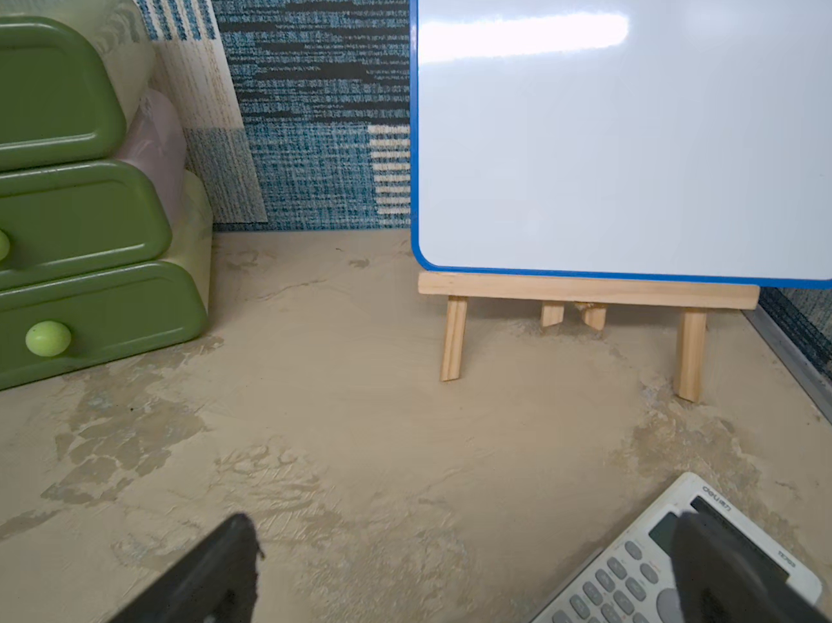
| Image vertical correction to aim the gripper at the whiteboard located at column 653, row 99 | up |
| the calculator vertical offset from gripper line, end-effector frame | down: 13.7 centimeters |
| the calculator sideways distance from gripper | right: 6.6 centimeters |
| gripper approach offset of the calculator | 6.2 centimeters |
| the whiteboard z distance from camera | 27.5 centimeters |
